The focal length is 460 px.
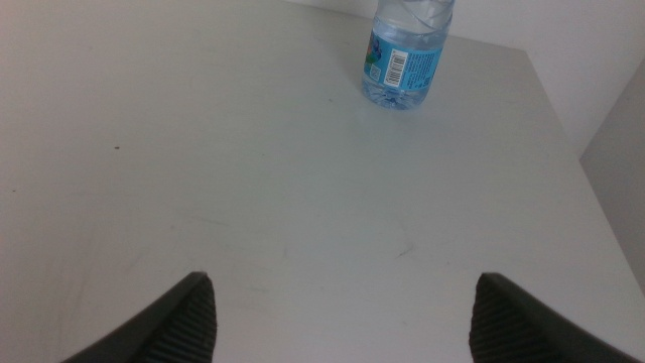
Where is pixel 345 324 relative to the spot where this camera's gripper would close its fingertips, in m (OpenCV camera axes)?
(0.006, 0.048, 0.134)

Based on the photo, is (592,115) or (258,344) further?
(592,115)

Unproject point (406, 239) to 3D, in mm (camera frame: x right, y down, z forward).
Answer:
(57, 40, 307)

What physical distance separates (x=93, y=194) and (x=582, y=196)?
1.211 feet

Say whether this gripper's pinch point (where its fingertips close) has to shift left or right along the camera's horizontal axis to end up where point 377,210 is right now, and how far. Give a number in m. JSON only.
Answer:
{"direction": "right", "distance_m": 0.033}

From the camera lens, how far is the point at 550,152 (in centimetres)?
41.8

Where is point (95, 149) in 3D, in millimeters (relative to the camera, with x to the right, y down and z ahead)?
(-160, -22, 322)

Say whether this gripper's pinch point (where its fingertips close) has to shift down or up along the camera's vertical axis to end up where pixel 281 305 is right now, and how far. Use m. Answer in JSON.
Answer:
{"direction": "down", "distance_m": 0.038}

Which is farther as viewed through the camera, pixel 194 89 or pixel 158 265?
pixel 194 89

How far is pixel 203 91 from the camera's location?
1.313 feet

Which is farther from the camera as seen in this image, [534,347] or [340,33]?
[340,33]

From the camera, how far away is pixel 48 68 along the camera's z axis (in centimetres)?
38.8

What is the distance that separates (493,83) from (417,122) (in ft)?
0.470

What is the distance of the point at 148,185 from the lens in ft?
1.004

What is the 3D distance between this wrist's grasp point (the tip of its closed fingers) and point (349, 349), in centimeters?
13.6

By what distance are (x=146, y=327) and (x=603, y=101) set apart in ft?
2.242

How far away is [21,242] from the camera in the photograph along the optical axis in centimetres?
25.6

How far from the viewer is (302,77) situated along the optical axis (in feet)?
1.473

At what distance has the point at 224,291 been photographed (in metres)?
0.254

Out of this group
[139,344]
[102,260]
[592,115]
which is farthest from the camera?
[592,115]

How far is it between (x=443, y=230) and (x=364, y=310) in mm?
93

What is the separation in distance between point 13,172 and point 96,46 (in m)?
0.179

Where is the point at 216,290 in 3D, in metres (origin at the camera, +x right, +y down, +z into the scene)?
(-0.059, 0.061, 0.254)

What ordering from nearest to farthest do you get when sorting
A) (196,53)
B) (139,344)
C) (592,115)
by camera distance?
(139,344)
(196,53)
(592,115)

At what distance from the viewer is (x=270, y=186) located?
12.78 inches

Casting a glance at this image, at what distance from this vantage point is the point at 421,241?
30.9 centimetres

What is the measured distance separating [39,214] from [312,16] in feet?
1.313
